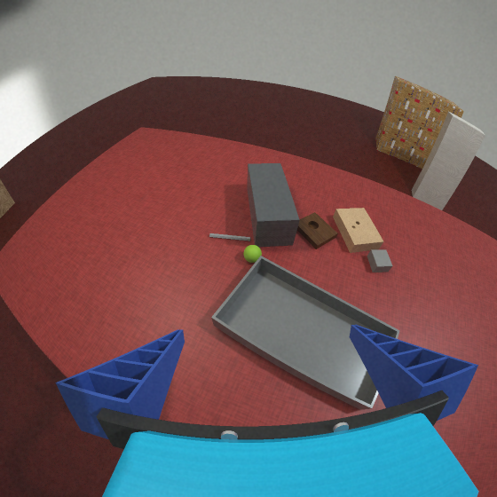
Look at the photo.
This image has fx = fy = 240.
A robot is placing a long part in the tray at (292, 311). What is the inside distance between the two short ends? 0.238 metres
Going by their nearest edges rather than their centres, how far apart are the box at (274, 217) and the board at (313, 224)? 0.010 metres
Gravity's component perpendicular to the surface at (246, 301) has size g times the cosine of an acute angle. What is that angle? 0°
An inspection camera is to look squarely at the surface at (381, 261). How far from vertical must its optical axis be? 2°
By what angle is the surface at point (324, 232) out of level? 0°
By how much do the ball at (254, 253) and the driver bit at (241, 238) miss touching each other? 0.024 metres
